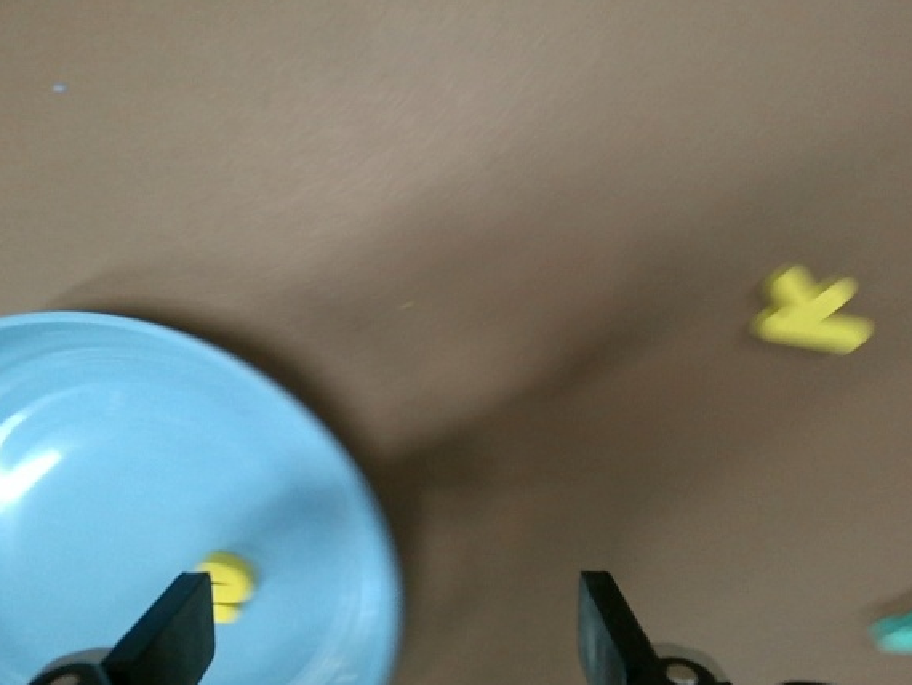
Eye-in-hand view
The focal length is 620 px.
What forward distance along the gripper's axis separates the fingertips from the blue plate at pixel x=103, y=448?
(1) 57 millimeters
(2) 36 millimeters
1
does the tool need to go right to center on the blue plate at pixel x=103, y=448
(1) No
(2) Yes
1
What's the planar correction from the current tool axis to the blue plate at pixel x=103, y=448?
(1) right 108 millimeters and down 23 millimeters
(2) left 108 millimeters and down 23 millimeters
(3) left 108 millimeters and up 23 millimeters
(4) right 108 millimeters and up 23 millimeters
3
